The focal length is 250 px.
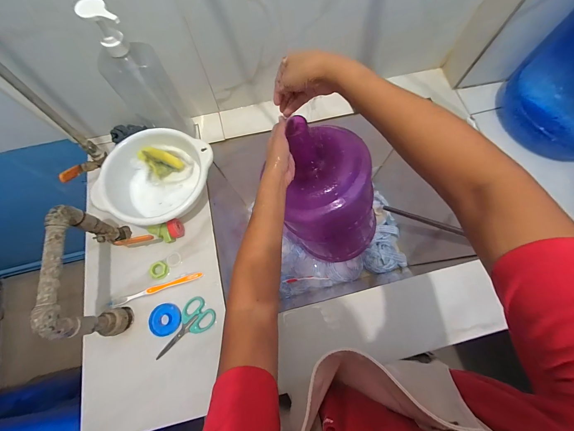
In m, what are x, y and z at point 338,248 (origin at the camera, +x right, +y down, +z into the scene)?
(0.147, 0.094, 0.707)

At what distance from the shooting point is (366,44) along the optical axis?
1.744ft

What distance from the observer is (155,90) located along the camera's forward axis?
480 millimetres

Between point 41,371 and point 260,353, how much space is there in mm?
1753

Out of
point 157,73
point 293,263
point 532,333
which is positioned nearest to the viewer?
point 532,333

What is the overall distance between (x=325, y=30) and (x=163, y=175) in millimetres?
458

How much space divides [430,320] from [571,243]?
34.0 centimetres

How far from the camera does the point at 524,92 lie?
0.55 m

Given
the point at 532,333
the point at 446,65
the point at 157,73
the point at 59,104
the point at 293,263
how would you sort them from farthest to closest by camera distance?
the point at 293,263 > the point at 446,65 > the point at 59,104 > the point at 157,73 > the point at 532,333

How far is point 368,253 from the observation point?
2.915 feet

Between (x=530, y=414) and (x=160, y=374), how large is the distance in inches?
22.08

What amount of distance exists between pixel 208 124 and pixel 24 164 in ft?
1.92

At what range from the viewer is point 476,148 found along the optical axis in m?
0.23

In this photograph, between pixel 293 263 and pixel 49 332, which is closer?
pixel 49 332

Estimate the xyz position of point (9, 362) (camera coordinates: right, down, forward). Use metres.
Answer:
(-1.378, 0.730, 1.223)

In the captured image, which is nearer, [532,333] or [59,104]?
[532,333]

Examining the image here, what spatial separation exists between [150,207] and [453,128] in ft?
1.76

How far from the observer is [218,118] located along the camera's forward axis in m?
0.62

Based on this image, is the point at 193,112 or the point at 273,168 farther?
the point at 193,112

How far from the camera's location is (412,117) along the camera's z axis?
0.831 ft

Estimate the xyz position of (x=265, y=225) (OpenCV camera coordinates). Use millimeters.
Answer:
(-33, 16, 377)

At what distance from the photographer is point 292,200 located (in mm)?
549

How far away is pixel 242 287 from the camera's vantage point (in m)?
0.33
